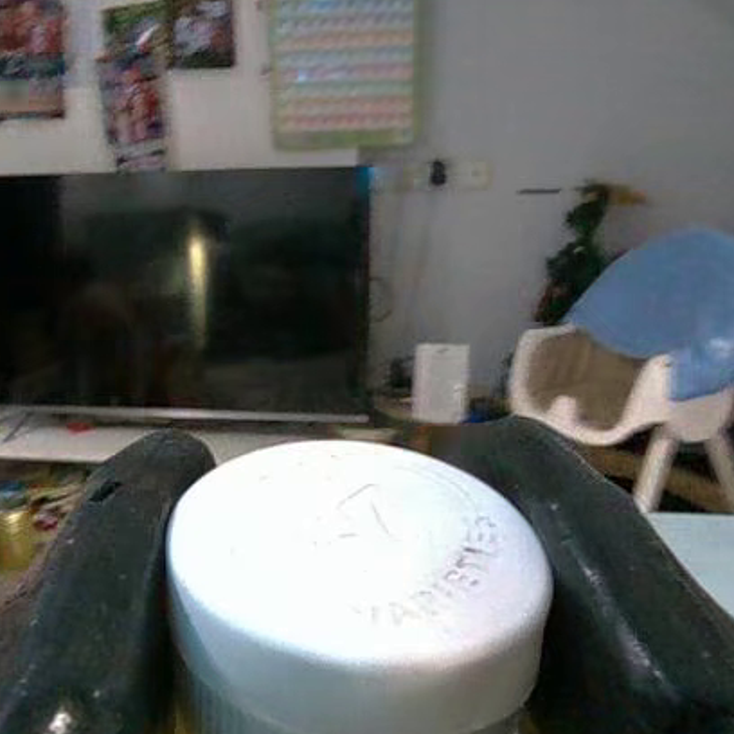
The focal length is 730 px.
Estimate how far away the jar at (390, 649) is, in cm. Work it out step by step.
Real span ≈ 3.1 cm
Edge pixels: (174, 648), (538, 651)
Span in pixels = sqrt((538 - 174)^2 + (651 - 648)^2) = 364 px
Depth = focal length * real span / span in pixels = 730 * 3.1 / 364 = 6.2 cm
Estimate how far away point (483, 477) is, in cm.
8.0
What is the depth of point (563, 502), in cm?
6.8
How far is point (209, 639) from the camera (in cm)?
6.0
